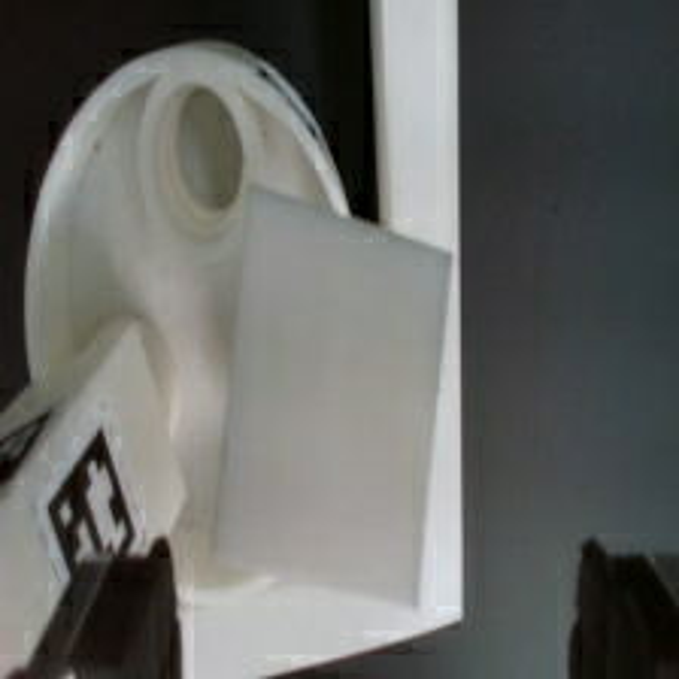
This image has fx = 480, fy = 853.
In this photo, of the seat disc at column 137, row 259 and the tagged leg at column 77, row 486, the one closer to the camera is the tagged leg.
Looking through the camera, the spot at pixel column 22, row 622 is about 9.4 cm away.
Measured from the camera, the spot at pixel column 50, row 486 is 10.5 cm away.
From the viewpoint of this photo, the spot at pixel column 519, row 165 is 16.7 cm away.
Measured from the camera, the spot at pixel column 310, row 289 is 7.5 cm away.
Seen from the camera, the spot at pixel column 198, row 371 lies at a depth of 16.3 cm.
